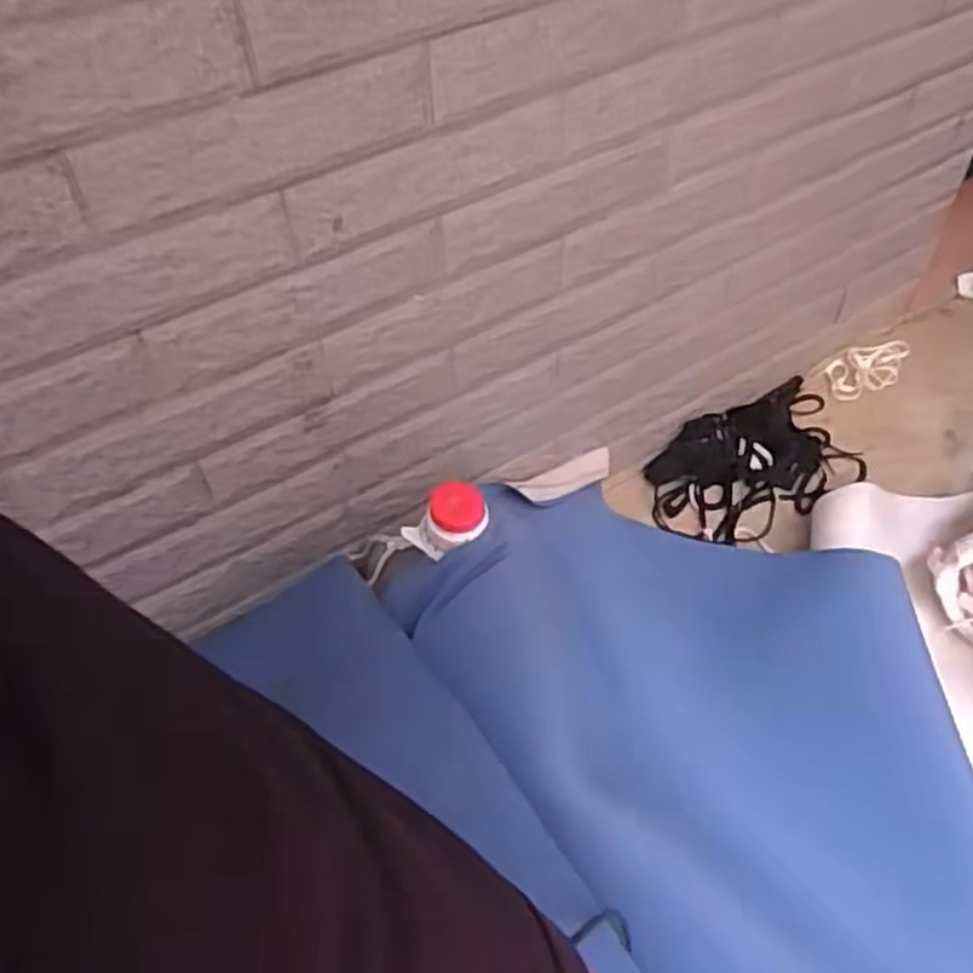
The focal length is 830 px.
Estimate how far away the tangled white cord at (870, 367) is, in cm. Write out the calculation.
Edge pixels: (825, 381), (910, 351)
True span ≈ 13.3 cm
Span in pixels = sqrt((910 - 825)^2 + (381 - 351)^2) = 90 px
Distance = focal length * true span / span in pixels = 830 * 13.3 / 90 = 122.7 cm
